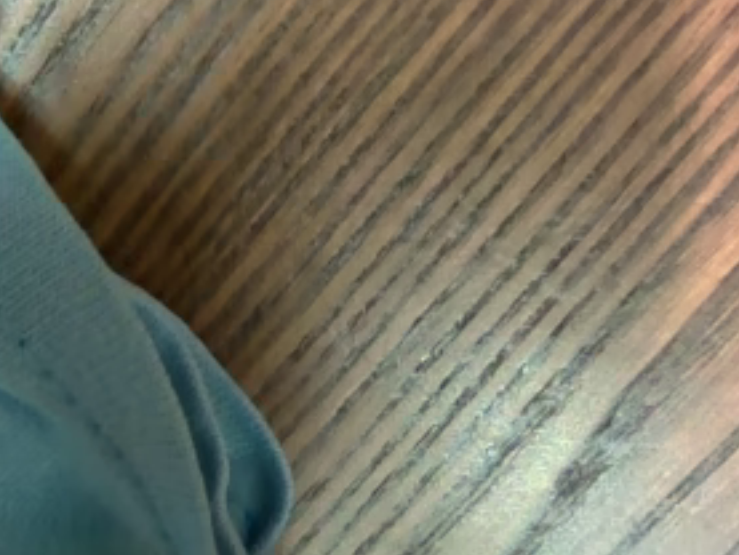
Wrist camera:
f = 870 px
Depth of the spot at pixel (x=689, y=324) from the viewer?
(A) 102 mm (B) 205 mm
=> (A)
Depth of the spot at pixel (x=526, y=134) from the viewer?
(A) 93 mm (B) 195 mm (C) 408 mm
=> (A)
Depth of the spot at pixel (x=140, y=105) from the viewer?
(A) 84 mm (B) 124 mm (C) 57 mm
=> (A)
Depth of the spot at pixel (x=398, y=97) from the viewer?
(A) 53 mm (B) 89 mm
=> (B)
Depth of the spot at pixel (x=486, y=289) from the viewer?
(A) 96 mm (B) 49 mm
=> (A)
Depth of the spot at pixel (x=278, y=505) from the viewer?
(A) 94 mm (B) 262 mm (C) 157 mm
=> (A)
